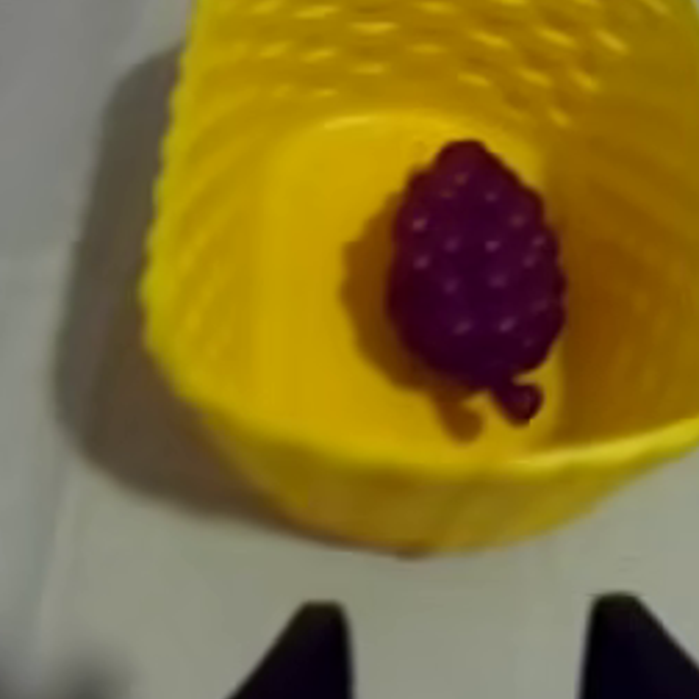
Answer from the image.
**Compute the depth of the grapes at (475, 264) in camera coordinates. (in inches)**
I'd say 15.7 in.

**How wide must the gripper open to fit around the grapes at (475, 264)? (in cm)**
Something like 6.9 cm.

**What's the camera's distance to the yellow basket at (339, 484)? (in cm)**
The yellow basket at (339, 484) sits about 30.6 cm away.

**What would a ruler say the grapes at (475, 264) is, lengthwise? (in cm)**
Probably 9.9 cm.

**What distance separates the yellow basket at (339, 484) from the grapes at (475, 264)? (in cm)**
12.8 cm

